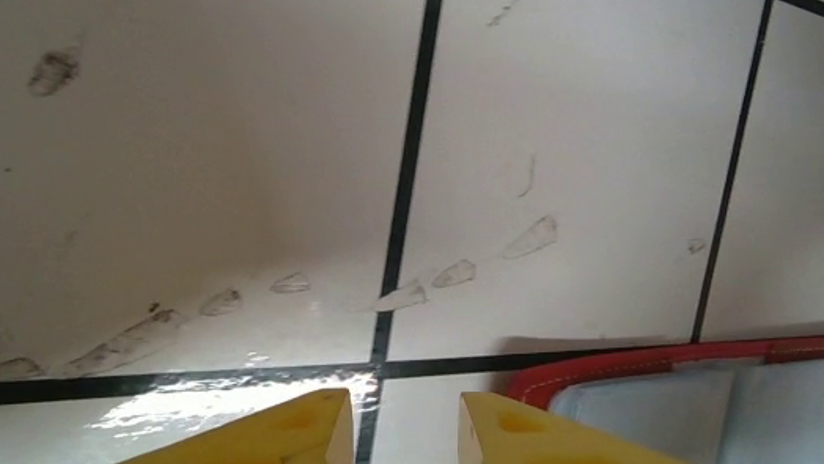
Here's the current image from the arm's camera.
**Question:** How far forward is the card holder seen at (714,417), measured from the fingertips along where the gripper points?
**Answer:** 5.8 centimeters from the fingertips.

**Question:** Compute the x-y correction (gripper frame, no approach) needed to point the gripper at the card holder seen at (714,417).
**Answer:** In gripper coordinates, pointing the fingers straight at the card holder seen at (714,417) calls for a shift of 8.7 centimeters right and 6.0 centimeters down.

